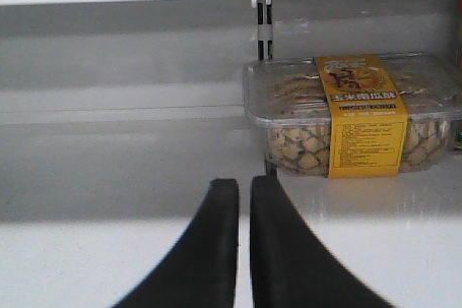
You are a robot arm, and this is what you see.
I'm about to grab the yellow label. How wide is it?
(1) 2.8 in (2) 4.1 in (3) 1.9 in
(1) 2.8 in
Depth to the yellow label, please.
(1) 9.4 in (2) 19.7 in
(2) 19.7 in
